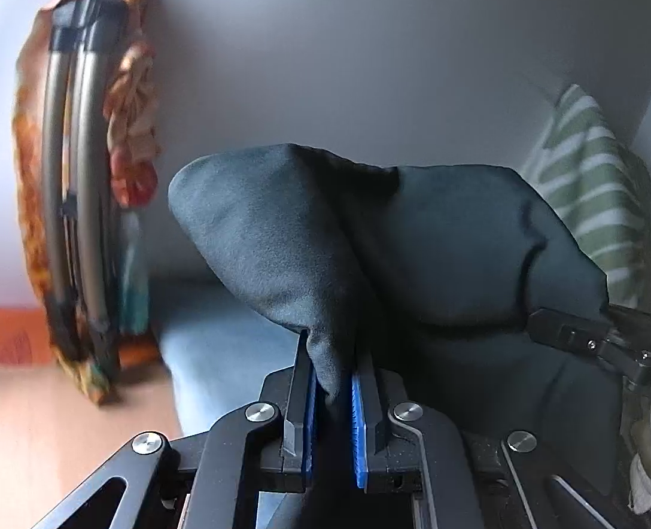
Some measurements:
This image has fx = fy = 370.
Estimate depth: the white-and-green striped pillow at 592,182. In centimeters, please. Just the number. 40.1
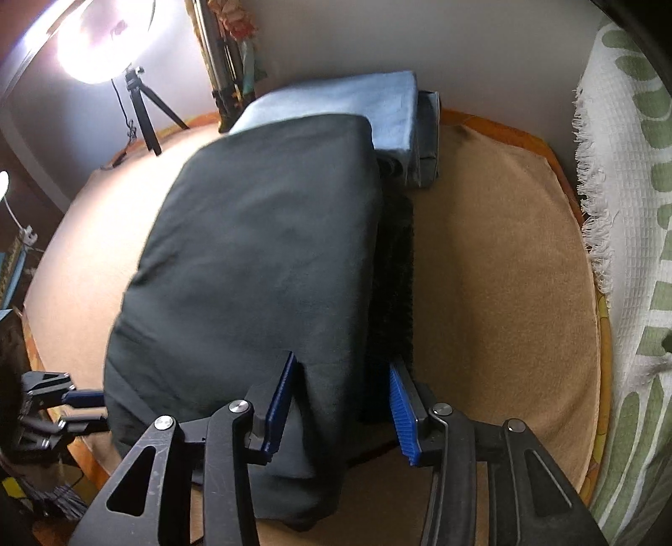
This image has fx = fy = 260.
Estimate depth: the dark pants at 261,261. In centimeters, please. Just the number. 14.6
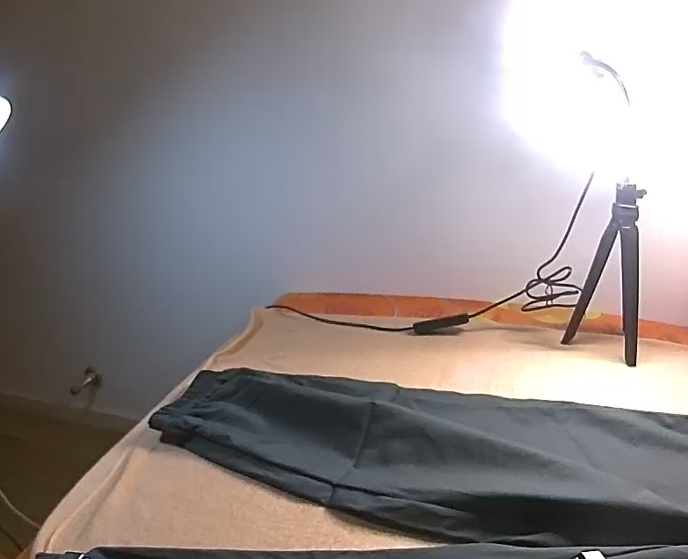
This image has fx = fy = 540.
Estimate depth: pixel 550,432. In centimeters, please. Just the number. 38.9
